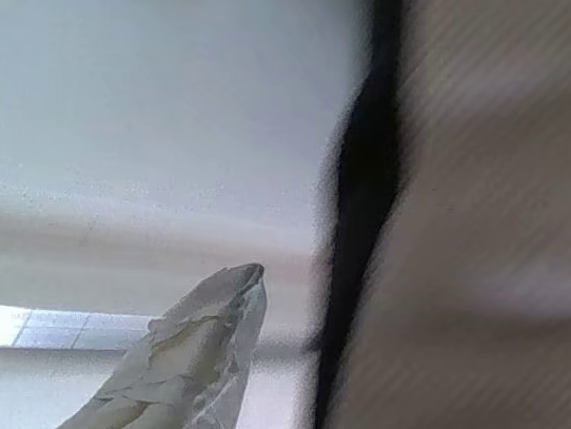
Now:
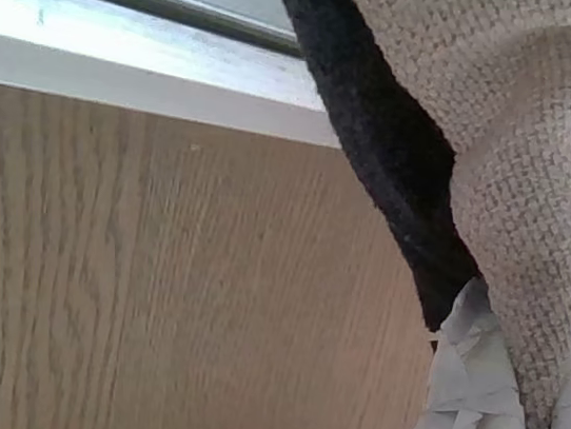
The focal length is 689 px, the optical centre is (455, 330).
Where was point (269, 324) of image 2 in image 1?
out of view
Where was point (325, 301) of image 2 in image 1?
out of view
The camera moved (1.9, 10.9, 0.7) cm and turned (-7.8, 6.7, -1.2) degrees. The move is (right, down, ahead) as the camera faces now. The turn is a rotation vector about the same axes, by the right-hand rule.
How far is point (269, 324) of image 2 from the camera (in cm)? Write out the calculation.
In image 1: out of view, so can't triangulate
Depth ~ 39.0 cm
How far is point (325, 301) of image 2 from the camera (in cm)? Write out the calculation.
In image 1: out of view, so can't triangulate
Depth ~ 41.6 cm
